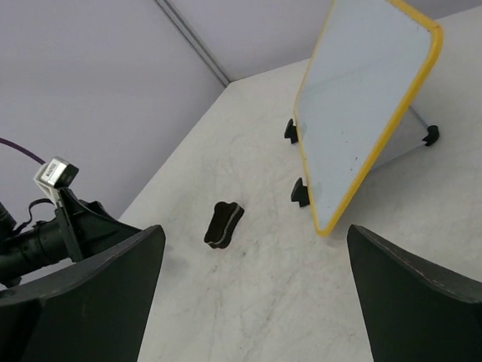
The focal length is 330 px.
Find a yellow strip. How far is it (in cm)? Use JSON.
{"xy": [437, 34], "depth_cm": 20.6}
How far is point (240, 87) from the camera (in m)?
0.874
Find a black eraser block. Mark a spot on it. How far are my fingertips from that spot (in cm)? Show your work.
Where the fingertips would meet: at (254, 235), depth ≈ 14.9 cm
Black eraser block: at (228, 213), depth ≈ 47.6 cm
Forward = object depth − fingertip depth = 47.6 − 14.9 = 32.7 cm
Right of the fingertips ≈ -4.2 cm
Down from the fingertips ≈ 0.7 cm
Total distance = √(forward² + right² + down²) = √(32.7² + (-4.2)² + 0.7²) = 33.0 cm
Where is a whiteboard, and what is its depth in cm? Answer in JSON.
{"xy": [378, 47], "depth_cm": 28.7}
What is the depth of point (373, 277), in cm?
12.0
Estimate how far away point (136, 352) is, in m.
0.118
